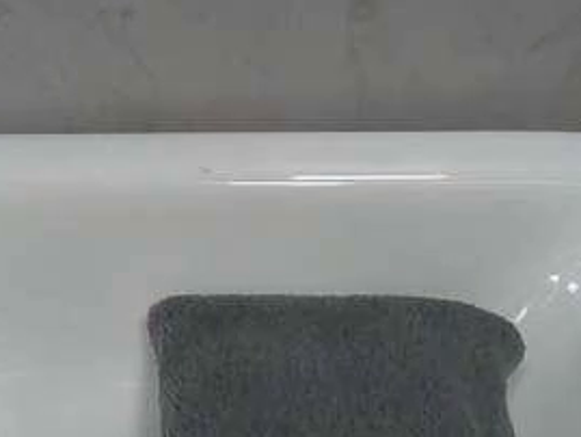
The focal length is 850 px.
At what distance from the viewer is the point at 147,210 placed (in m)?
0.238

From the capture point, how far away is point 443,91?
26.8 cm

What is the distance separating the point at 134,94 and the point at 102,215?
0.038 m

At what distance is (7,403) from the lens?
9.63 inches

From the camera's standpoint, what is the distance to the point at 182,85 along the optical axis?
0.250 m

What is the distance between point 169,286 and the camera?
24.8cm

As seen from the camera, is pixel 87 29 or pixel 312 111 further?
pixel 312 111

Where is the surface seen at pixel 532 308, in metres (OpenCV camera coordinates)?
(0.073, 0.027, 0.259)

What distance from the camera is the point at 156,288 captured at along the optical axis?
9.76 inches

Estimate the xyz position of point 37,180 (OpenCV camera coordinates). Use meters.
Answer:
(-0.070, -0.010, 0.231)

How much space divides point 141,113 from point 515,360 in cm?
13.1

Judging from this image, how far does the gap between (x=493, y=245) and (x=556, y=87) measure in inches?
2.21

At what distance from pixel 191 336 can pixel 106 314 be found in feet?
0.104

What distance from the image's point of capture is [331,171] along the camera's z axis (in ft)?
0.808

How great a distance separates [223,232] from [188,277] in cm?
1.8

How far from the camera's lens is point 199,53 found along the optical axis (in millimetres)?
243

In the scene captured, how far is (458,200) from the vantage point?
0.827 feet

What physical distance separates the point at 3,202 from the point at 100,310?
0.140 feet

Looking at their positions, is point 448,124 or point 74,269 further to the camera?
point 448,124

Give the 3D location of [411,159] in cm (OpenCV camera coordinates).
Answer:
(3.5, -1.7, 25.3)
